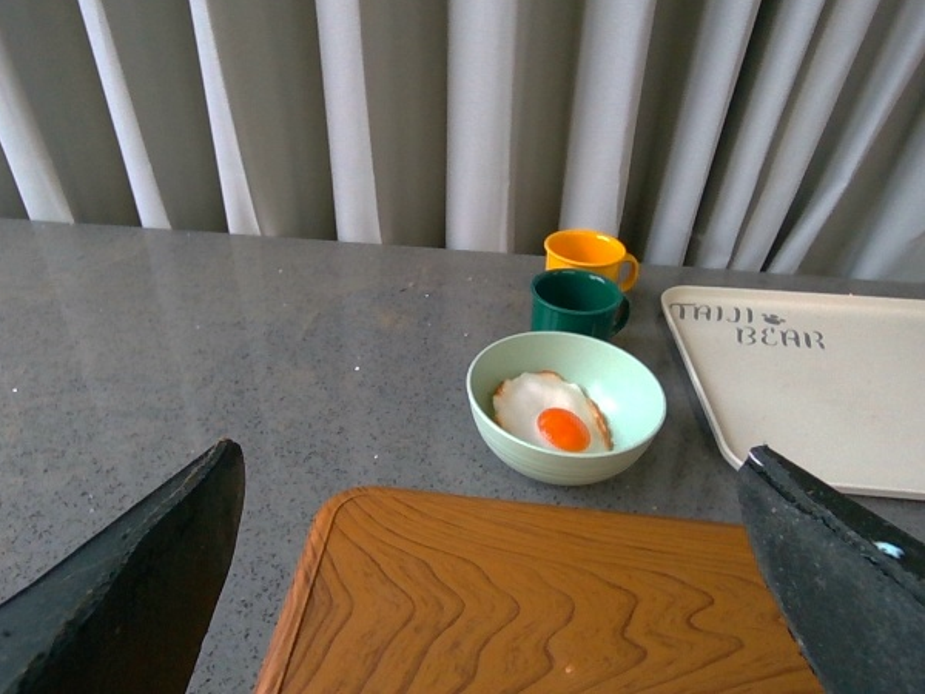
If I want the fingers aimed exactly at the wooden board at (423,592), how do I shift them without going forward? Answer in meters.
0.013 m to the left, 0.208 m down

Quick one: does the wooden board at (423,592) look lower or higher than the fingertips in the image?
lower

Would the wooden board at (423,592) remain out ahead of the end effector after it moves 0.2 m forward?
nope

